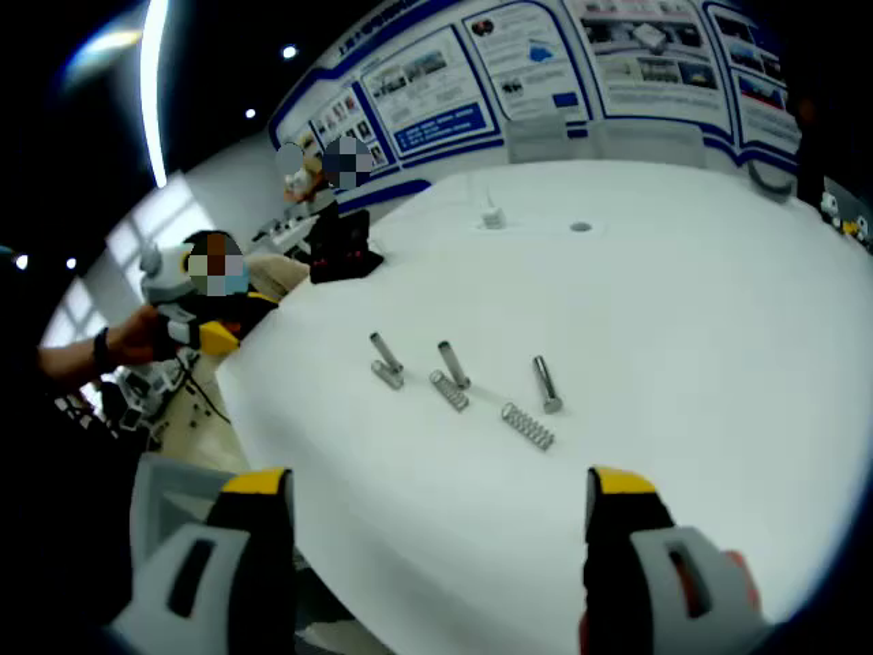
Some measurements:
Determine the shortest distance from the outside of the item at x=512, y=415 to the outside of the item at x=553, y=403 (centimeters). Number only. 1
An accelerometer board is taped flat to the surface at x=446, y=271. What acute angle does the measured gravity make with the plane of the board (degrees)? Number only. 90
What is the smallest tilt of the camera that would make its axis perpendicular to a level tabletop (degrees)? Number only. 54
